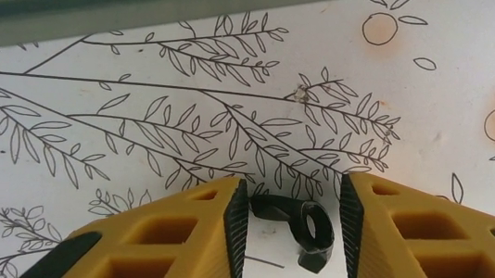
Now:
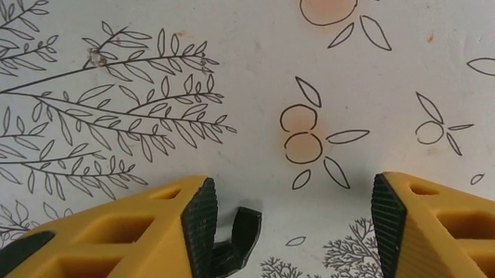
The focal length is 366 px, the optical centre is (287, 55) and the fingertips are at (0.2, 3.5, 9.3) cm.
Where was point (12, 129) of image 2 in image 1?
[185, 124]
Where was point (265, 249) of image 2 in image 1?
out of view
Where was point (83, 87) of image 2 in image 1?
[274, 114]
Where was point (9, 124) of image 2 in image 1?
[186, 120]
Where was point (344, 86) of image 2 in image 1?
[485, 194]
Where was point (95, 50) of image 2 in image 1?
[304, 88]
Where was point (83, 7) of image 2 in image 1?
[315, 49]
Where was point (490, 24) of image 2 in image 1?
out of view
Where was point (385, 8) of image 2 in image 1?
out of view
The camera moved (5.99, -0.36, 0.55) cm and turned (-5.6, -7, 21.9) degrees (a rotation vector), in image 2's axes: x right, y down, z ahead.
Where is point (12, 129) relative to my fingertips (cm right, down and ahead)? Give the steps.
In image 1: (185, 124)
Lens distortion: small
Without the rotation = (185, 124) rotated by (5.6, 7, -21.9) degrees = (257, 111)
Shift in x = 257 − 12 = 245 px
Pixels from centre = 257 − 287 = -30 px
Depth = (focal length × move right − pixels from centre × move ahead) / shift = (366 × 5.99 − (-30) × 0.55) / 245 = (2192.34 − (-16.5)) / 245 = 2208.84 / 245 = 9.0 cm
Right of the camera = (x − centre x) × depth / focal length = (12 − 287) × 9.0 / 366 = -6.8 cm
Down from the camera = (y − centre y) × depth / focal length = (129 − 55) × 9.0 / 366 = 1.8 cm
From the fingertips = (right, down, depth) − fingertips = (-6.8, 1.8, 9.0) − (0.2, 3.5, 9.3) = (-7.0, -1.7, -0.3) cm
Between the fingers? no
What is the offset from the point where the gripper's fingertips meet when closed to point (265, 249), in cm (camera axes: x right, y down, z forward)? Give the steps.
In image 1: out of view, so can't triangulate
Estimated depth ≈ 10.0 cm
Right of the camera = (x − centre x) × depth / focal length = (265 − 287) × 10.0 / 366 = -0.6 cm
Down from the camera = (y − centre y) × depth / focal length = (249 − 55) × 10.0 / 366 = 5.3 cm
From the fingertips = (right, down, depth) − fingertips = (-0.6, 5.3, 10.0) − (0.2, 3.5, 9.3) = (-0.8, 1.8, 0.7) cm
Between the fingers? no
